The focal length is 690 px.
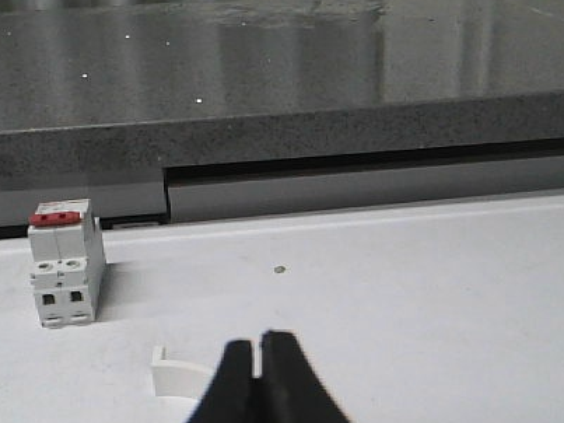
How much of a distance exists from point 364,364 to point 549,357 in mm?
109

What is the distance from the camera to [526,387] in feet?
1.301

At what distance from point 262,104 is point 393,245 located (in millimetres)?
157

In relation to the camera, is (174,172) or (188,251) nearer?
(188,251)

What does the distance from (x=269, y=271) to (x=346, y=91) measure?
17.8cm

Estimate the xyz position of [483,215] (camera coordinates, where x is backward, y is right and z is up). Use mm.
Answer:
(-586, 168, -3)

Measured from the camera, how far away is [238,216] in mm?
598

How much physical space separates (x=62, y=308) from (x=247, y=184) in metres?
0.195

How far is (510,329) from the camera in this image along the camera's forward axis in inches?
17.46

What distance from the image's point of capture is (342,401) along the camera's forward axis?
0.390 metres

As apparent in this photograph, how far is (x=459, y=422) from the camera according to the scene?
373 mm

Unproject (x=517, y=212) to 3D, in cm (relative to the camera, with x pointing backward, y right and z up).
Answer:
(-58.7, 19.6, 0.0)

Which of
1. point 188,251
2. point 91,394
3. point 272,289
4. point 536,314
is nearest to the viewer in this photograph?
point 91,394

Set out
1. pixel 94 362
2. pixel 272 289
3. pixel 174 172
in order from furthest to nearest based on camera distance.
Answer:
pixel 174 172
pixel 272 289
pixel 94 362

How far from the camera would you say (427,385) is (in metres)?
0.399

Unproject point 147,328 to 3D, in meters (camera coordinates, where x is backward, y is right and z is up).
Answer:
(-0.457, -0.089, -0.078)

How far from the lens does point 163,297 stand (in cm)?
48.9

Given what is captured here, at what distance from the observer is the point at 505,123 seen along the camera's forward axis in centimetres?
57.4

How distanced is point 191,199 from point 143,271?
8.7 cm

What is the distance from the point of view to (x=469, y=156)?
1.993 feet

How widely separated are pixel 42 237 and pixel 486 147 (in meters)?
0.381

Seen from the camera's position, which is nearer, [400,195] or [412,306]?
[412,306]
